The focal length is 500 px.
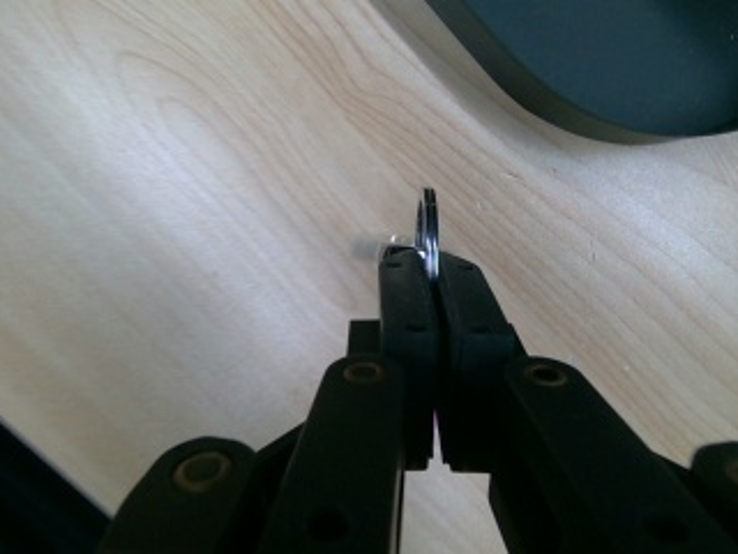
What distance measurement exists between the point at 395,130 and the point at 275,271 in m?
0.070

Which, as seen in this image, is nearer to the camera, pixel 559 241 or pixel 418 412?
pixel 418 412

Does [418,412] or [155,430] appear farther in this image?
[155,430]

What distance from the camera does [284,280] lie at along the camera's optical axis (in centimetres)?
19.5

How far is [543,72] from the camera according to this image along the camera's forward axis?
17.7cm

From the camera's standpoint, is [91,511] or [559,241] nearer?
[559,241]

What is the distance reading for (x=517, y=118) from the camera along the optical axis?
182 millimetres

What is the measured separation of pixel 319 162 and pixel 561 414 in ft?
0.470

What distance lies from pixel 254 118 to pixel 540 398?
0.503ft

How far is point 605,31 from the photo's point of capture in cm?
17.4

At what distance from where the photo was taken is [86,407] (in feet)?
0.677

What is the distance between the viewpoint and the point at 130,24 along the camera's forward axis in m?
0.180

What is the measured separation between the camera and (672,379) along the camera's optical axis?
197mm

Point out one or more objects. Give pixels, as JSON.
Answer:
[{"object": "thin metal ring", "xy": [427, 227]}]

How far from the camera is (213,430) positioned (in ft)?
0.678

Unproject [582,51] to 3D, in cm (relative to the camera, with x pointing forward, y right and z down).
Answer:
(17.5, 7.6, -8.0)

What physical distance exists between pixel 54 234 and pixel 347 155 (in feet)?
0.382

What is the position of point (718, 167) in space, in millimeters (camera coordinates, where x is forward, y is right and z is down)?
(182, 131, -41)
